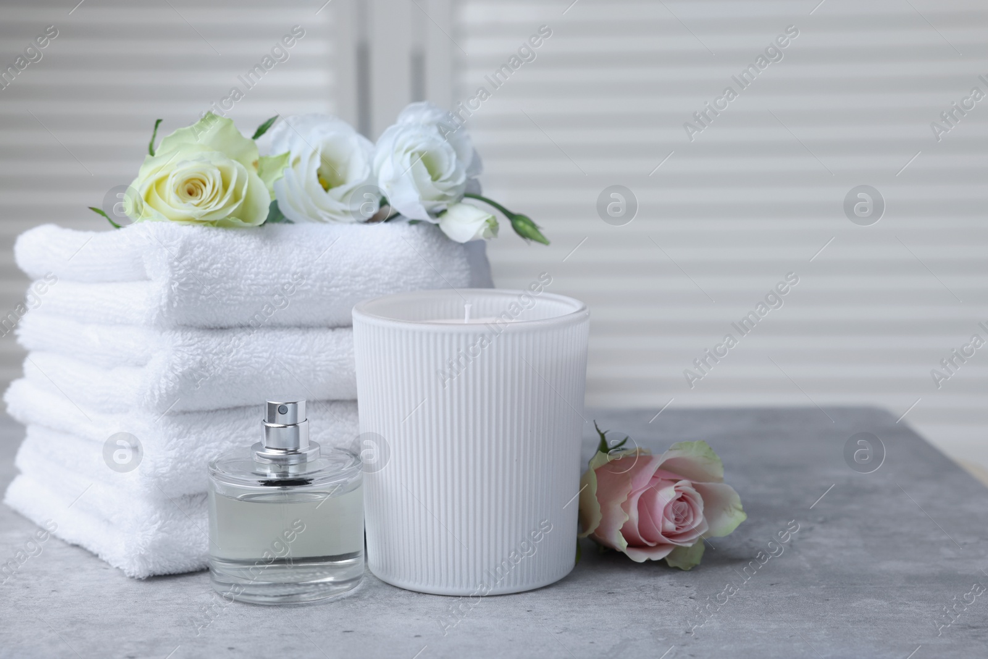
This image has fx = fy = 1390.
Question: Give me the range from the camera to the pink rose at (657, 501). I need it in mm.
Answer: ~485 mm

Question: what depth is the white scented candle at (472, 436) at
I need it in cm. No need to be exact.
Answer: ~46 cm

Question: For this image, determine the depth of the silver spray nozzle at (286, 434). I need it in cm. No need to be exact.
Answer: ~46 cm

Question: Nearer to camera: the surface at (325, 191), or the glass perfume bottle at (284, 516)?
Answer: The glass perfume bottle at (284, 516)

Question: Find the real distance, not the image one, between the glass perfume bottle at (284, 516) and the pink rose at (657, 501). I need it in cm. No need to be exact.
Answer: ~13 cm

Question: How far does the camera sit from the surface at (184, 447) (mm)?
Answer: ~475 mm

